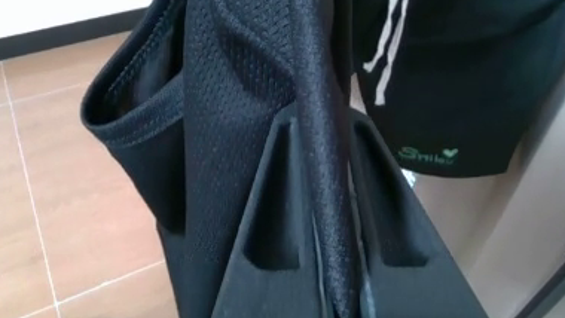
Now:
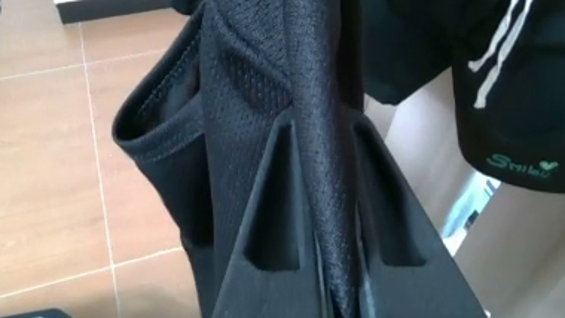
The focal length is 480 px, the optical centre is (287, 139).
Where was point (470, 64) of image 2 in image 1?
[365, 66]
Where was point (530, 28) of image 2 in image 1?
[410, 31]
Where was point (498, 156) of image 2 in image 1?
[407, 149]
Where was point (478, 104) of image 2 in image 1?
[378, 102]
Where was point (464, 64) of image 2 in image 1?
[360, 66]
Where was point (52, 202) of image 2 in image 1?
out of view
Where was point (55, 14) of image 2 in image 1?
out of view
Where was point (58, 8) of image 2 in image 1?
out of view
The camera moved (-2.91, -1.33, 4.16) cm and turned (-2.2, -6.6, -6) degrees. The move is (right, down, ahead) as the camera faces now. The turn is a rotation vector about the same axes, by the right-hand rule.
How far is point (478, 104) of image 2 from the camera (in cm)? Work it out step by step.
Match in image 1: (378, 102)
Lens distortion: small
Corrected for the turn = (378, 102) rotated by (2.2, 6.6, 6) degrees = (442, 95)
Shift in x = 442 - 478 = -36 px
Pixels from centre = 442 - 287 = 155 px
Depth = (focal length * move right - pixels from centre * move ahead) / shift = (480 * (-2.91) - 155 * 4.16) / (-36) = (-1396.8 - 644.8) / (-36) = -2041.6 / (-36) = 56.7 cm
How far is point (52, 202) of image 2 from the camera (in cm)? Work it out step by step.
Match in image 1: out of view, so can't triangulate
Estimated depth ≈ 117.3 cm
